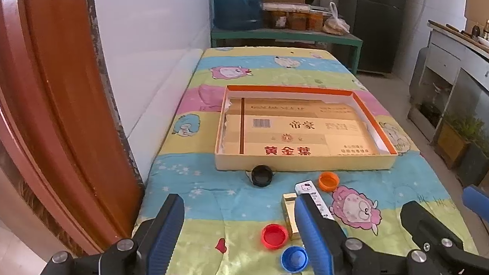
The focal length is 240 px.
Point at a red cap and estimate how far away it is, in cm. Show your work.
Location: (274, 235)
Edge pixels: (260, 236), (289, 236)
Size in the image = 289 - 260 = 29 px
Actual size ≈ 3.3 cm
Depth = focal length * actual size / size in the image = 240 * 3.3 / 29 = 27.3 cm
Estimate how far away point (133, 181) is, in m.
0.299
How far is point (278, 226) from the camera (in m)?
0.262
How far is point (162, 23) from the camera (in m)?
0.397
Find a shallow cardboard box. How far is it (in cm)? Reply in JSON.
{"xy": [304, 165], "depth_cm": 33.7}
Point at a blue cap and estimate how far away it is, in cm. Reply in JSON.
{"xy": [294, 258], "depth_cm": 22.9}
